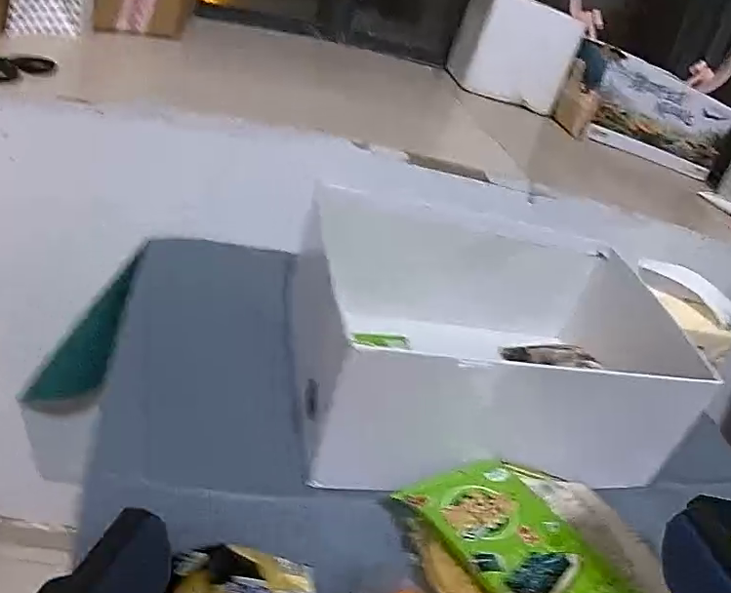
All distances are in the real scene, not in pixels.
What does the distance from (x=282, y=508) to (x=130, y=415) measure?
124 millimetres

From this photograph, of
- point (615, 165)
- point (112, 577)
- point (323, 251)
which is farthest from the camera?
point (615, 165)

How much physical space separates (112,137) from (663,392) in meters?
0.506

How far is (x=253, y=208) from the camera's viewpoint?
0.573 m

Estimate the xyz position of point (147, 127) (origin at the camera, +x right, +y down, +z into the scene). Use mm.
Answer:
(-201, -156, 511)

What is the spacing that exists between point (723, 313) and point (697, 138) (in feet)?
1.679

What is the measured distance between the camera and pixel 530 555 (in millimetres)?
293

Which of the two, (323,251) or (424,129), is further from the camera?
(424,129)

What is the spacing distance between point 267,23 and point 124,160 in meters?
0.557

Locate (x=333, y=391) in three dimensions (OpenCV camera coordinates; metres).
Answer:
(-0.018, 0.052, 0.324)

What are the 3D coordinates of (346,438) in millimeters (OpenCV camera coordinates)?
(-11, 83, 344)

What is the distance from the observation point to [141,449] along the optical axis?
0.357 m

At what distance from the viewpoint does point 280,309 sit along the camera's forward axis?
0.518 m

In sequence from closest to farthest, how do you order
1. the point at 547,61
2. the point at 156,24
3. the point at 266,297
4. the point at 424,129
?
1. the point at 266,297
2. the point at 424,129
3. the point at 156,24
4. the point at 547,61

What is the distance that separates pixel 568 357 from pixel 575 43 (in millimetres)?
611

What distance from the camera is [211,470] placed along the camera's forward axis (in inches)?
14.06

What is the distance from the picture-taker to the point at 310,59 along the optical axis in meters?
0.826

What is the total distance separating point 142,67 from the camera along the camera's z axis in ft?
2.006

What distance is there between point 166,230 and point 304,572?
38.1 cm

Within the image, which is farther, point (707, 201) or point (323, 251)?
point (707, 201)

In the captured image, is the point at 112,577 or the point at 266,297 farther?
the point at 266,297

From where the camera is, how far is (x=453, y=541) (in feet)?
0.985

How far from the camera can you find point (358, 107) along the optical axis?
0.657m
